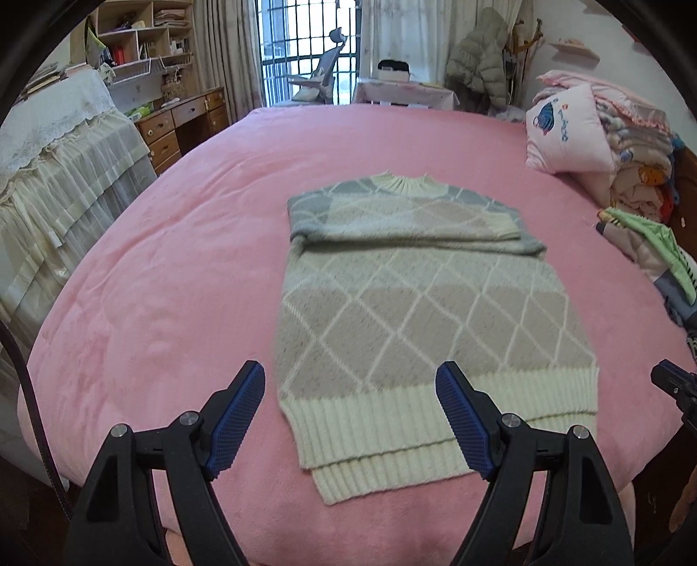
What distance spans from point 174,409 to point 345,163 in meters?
0.62

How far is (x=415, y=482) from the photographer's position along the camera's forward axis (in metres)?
0.18

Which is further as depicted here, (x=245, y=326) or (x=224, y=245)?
(x=224, y=245)

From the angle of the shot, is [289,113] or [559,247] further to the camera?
[289,113]

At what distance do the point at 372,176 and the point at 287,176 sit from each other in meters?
0.20

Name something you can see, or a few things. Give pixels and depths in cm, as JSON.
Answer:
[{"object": "sweater", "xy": [418, 305], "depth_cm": 31.3}, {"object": "pink bed", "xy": [174, 270], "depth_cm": 35.3}]

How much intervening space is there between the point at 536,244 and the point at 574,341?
19.1cm

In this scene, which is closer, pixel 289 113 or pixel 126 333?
pixel 126 333

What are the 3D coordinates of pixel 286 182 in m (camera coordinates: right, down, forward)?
(-0.133, -0.248, 0.542)

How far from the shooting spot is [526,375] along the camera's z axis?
9.60 inches

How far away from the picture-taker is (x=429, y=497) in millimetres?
175

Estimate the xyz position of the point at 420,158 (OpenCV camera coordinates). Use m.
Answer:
(0.199, -0.372, 0.642)

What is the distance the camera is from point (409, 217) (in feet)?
1.36

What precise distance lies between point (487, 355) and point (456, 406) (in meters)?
0.21

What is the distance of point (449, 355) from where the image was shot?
26.7 cm

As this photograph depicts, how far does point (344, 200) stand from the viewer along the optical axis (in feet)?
1.47

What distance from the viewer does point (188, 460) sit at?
0.171 feet

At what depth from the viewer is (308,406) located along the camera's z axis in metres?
0.23
